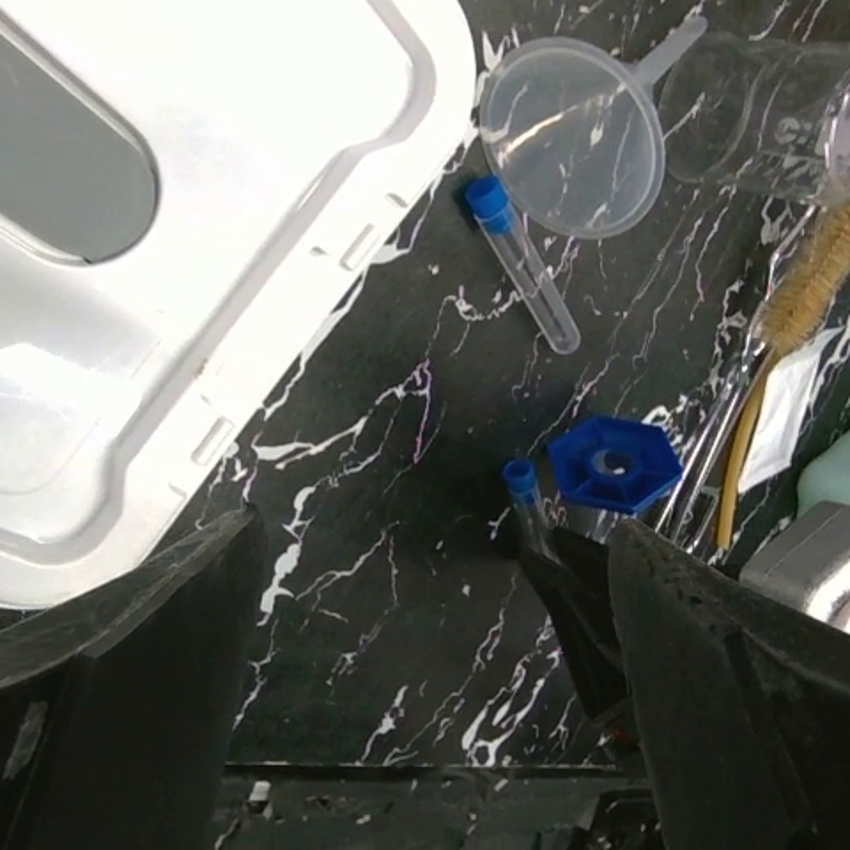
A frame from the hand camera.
- lateral gap from the jaws to the funnel seen at (574, 133): 5.0 centimetres to the right.
- the funnel seen at (574, 133) along-axis offset from fingertips: 17.7 centimetres.
